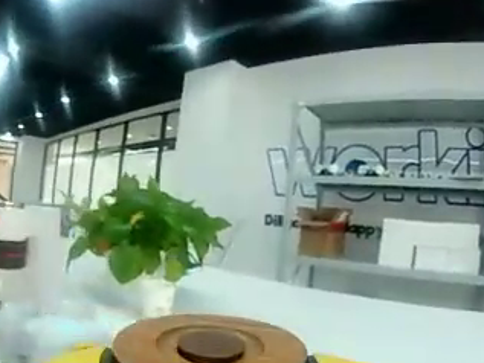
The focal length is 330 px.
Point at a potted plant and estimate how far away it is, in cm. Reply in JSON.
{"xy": [153, 235], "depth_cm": 67.9}
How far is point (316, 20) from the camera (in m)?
2.62
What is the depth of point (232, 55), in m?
3.38
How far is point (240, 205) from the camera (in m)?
3.15
